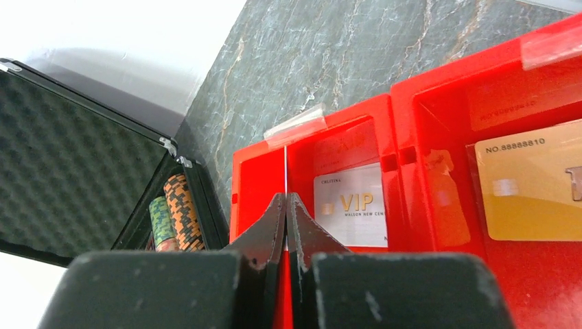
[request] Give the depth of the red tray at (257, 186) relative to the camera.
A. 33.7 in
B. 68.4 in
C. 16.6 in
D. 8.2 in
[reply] D
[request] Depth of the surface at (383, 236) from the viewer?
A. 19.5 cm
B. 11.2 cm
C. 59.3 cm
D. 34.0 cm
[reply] A
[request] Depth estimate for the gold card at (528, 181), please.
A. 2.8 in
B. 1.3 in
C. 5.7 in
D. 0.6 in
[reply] C
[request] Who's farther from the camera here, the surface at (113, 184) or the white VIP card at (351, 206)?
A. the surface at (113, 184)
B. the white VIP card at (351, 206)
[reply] A
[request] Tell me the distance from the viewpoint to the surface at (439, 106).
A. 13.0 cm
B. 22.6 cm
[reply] A
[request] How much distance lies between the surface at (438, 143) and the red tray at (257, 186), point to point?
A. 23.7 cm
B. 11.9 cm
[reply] B
